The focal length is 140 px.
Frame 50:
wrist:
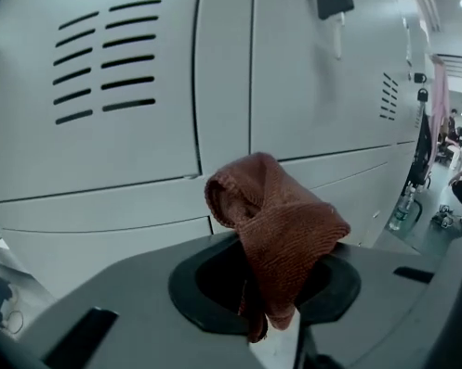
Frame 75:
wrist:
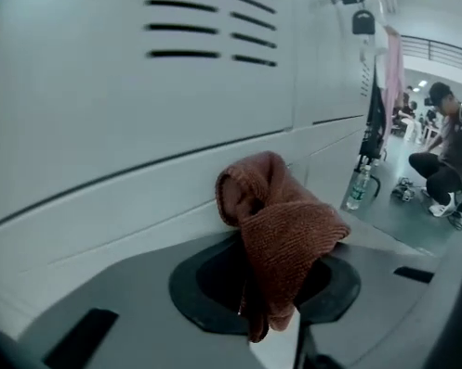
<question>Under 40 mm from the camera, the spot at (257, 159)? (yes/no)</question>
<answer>no</answer>
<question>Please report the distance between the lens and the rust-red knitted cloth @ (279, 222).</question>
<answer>about 77 mm</answer>
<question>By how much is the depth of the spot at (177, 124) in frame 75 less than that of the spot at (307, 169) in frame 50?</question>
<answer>40 mm</answer>
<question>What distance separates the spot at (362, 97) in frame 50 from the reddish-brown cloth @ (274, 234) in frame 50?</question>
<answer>about 130 mm</answer>
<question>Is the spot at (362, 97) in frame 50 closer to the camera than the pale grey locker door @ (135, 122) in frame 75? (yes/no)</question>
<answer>no</answer>
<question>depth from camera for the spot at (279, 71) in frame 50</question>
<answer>about 54 mm</answer>
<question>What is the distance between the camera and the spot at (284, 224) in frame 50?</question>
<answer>about 73 mm</answer>
